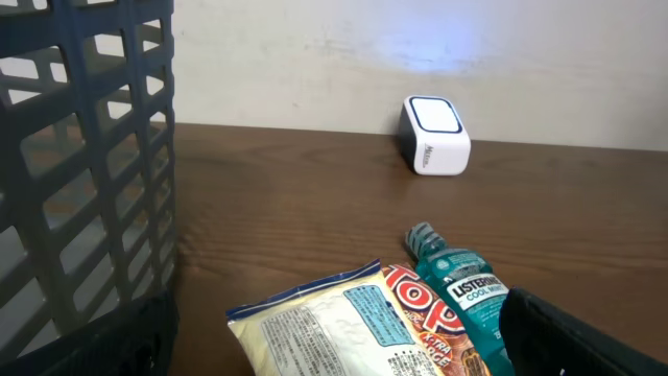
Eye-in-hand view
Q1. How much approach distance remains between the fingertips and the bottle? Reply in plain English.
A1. For the fingertips to be even with the bottle, the arm must advance 14.1 cm.

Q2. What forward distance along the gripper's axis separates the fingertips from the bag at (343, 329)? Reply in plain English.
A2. Only counting the approach direction, the bag is forward of the fingertip plane by 9.0 cm.

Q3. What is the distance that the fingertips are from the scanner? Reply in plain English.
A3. The distance from the fingertips to the scanner is 42.6 cm.

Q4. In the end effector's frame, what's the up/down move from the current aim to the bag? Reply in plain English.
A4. The tool-frame vertical offset from the gripper line to the bag comes out to 11.0 cm down.

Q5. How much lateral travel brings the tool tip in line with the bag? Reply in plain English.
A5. I need to move sideways to line up with the bag, and the move is 0.5 cm to the right.

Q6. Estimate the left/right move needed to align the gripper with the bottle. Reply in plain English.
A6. Measured sideways from the fingers, the position of the bottle is 10.2 cm to the right.

